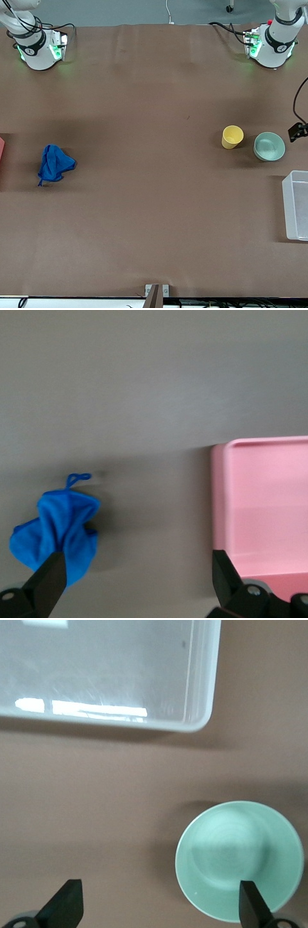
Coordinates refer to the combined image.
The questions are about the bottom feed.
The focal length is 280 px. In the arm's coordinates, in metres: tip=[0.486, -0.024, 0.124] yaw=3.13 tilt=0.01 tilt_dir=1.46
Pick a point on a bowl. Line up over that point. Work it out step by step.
Bowl: at (239, 855)
Going straight down, the gripper lands at: (168, 839)
Gap right in the image ≈ 0.077 m
Gap up in the image ≈ -0.019 m
Image right, in the arm's axes = (cos(yaw), sin(yaw)) = (cos(3.13), sin(3.13)) = (-1.000, 0.012)
Image up, in the arm's axes = (-sin(yaw), cos(yaw)) = (-0.012, -1.000)
Move = gap right × image right + gap up × image up = 0.077 × (-1.000, 0.012) + (-0.019) × (-0.012, -1.000) = (-0.077, 0.020) m
Target = tip + move = (0.486, -0.024) + (-0.077, 0.020) = (0.409, -0.004) m
Length of the move = √((-0.077)² + 0.020²) = 0.080 m
Lined up before moving (within 0.02 m)? 0.080 ≥ 0.02, so no
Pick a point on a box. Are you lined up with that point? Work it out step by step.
Box: at (207, 690)
Going straight down, the gripper lands at: (168, 839)
Gap right in the image ≈ 0.037 m
Gap up in the image ≈ 0.139 m
Image right, in the arm's axes = (cos(yaw), sin(yaw)) = (cos(3.13), sin(3.13)) = (-1.000, 0.012)
Image up, in the arm's axes = (-sin(yaw), cos(yaw)) = (-0.012, -1.000)
Move = gap right × image right + gap up × image up = 0.037 × (-1.000, 0.012) + 0.139 × (-0.012, -1.000) = (-0.039, -0.139) m
Target = tip + move = (0.486, -0.024) + (-0.039, -0.139) = (0.447, -0.163) m
Length of the move = √((-0.039)² + (-0.139)²) = 0.144 m
Lined up (within 0.02 m)? 0.144 ≥ 0.02, so no
